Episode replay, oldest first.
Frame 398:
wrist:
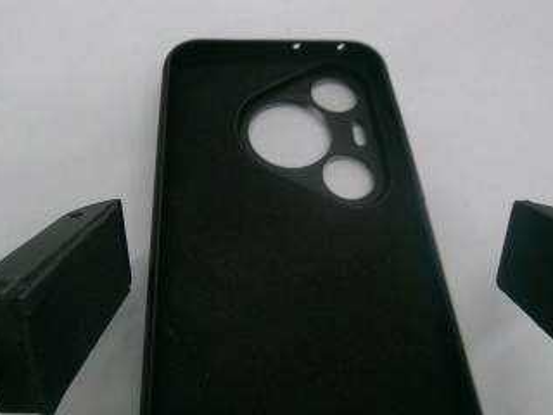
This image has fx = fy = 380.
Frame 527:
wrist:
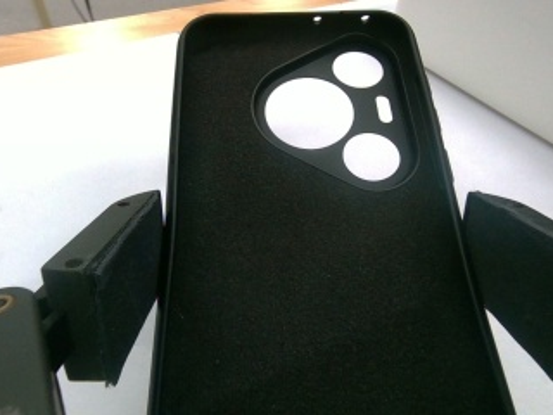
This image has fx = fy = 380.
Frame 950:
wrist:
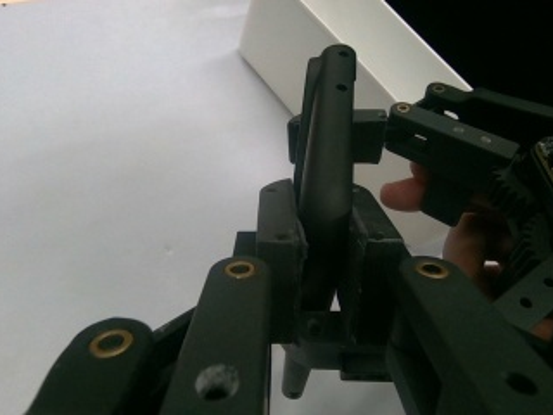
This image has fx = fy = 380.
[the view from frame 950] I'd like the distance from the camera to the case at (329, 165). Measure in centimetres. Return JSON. {"answer_cm": 9.5}
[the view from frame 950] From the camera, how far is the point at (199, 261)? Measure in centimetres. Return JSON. {"answer_cm": 25.9}
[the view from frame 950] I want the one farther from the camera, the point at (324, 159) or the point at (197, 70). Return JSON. {"answer": "point at (197, 70)"}
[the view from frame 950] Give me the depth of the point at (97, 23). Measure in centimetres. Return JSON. {"answer_cm": 33.0}
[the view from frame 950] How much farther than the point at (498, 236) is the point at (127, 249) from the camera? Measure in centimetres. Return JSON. {"answer_cm": 8.0}
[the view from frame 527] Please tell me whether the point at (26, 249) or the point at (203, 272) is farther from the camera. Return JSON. {"answer": "point at (26, 249)"}
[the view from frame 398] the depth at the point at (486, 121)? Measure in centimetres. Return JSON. {"answer_cm": 14.7}
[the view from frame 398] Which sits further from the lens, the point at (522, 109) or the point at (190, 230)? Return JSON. {"answer": "point at (522, 109)"}
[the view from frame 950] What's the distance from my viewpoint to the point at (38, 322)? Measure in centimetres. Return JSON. {"answer_cm": 20.9}
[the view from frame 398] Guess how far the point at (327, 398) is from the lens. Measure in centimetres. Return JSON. {"answer_cm": 9.5}
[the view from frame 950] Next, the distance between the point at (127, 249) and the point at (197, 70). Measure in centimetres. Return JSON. {"answer_cm": 18.7}
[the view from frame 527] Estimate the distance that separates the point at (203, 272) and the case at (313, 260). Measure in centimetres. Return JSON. {"answer_cm": 2.5}
